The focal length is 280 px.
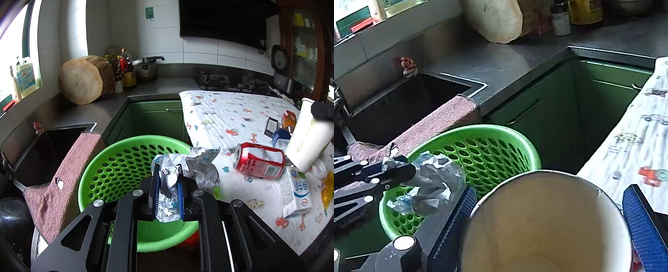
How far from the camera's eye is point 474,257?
3.78 inches

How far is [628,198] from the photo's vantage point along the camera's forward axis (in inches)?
4.11

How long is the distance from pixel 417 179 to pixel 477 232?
0.654ft

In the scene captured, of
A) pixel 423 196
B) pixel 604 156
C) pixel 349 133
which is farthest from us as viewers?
pixel 349 133

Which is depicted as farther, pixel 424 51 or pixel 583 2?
pixel 424 51

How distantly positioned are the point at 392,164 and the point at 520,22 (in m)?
0.686

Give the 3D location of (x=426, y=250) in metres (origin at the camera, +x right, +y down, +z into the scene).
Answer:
(-0.025, 0.036, 0.080)

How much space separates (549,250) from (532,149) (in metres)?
0.319

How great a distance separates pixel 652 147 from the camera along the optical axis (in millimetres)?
364

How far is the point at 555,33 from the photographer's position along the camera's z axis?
90.2 cm

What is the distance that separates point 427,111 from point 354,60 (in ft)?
1.134

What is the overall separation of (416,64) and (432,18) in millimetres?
200

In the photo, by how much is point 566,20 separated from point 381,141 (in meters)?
0.774

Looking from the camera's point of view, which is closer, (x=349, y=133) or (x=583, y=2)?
(x=349, y=133)

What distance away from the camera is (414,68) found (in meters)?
0.938

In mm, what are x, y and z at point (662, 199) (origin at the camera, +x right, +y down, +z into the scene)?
(196, 82, 291)

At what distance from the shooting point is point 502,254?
10.2cm

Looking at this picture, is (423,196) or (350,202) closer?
(350,202)

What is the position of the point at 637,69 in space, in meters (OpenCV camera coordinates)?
(0.373, -0.182, 0.675)

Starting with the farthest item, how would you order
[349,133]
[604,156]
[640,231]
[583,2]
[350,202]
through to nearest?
[583,2] > [349,133] > [604,156] > [350,202] > [640,231]

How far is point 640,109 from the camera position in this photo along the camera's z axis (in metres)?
0.442

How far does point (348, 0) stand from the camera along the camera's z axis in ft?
2.878

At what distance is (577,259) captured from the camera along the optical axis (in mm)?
101
